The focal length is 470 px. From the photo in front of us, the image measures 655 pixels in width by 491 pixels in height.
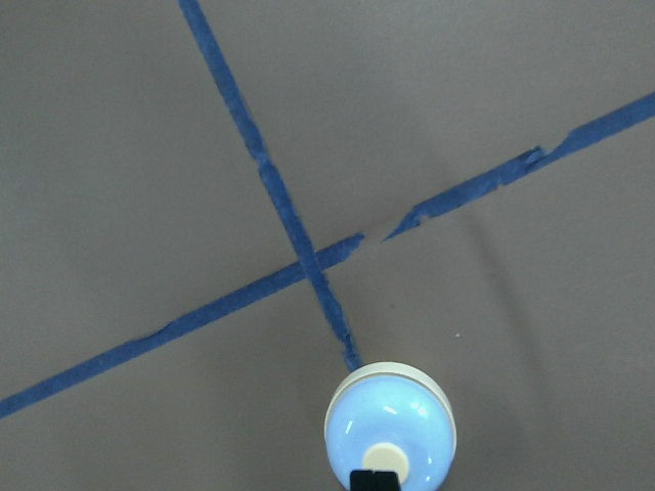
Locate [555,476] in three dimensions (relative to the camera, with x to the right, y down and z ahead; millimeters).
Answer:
(110, 113, 230)

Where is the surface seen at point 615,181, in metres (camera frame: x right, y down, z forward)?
(0.134, -0.029, 0.221)

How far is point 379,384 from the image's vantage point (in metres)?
0.213

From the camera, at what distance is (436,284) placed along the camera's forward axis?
9.25 inches

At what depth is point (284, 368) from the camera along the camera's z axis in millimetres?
249

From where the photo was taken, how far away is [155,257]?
0.845 feet

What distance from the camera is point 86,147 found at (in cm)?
26.1

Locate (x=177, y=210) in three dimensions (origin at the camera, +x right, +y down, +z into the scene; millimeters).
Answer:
(-81, -18, 254)

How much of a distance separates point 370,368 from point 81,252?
0.172 metres

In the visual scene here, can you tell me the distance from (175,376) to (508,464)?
0.584ft

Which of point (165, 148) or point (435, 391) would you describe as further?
point (165, 148)

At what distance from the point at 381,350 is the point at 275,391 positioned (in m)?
0.060

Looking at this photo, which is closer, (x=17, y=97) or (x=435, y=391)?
(x=435, y=391)

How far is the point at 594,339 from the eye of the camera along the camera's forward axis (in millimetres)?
225

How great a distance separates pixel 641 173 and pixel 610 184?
14mm

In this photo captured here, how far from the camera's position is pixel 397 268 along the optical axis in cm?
23.8

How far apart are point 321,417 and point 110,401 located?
121 millimetres

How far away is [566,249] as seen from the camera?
0.225m

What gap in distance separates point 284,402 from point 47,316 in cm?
14.5

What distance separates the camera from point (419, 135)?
233mm

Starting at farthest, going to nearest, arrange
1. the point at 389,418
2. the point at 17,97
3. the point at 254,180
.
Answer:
the point at 17,97
the point at 254,180
the point at 389,418

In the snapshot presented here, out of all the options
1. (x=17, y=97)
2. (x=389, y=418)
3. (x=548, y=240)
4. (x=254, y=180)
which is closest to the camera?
(x=389, y=418)

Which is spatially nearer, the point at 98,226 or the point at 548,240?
the point at 548,240
